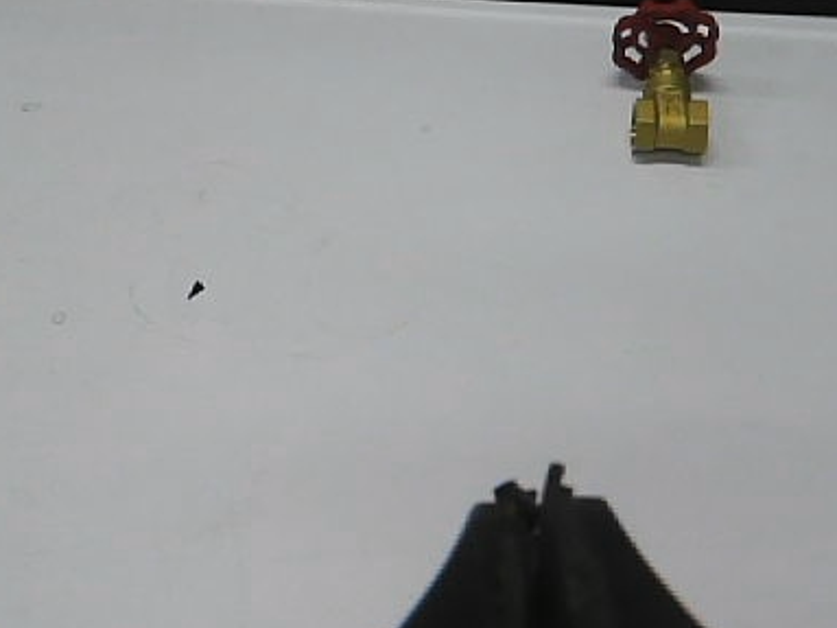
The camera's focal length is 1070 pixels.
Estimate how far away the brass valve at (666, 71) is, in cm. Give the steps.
Real size ≈ 7.2 cm
Opposite edges: (666, 3), (666, 149)
Size in pixels = 149 − 3 = 146 px
Depth = focal length × real size ÷ size in pixels = 1070 × 7.2 ÷ 146 = 52.8 cm
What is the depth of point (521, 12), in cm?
57.9
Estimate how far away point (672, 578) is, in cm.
35.3
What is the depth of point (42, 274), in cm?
42.9
